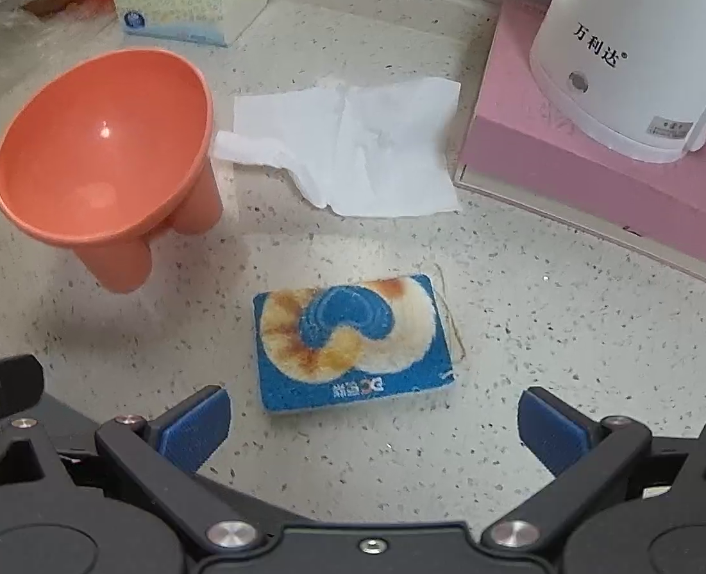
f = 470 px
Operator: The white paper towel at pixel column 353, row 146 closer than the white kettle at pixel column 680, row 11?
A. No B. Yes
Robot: A. No
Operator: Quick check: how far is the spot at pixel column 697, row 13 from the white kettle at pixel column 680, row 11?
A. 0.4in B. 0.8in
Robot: A. 0.4in
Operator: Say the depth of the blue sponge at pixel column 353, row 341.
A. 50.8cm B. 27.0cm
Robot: B. 27.0cm
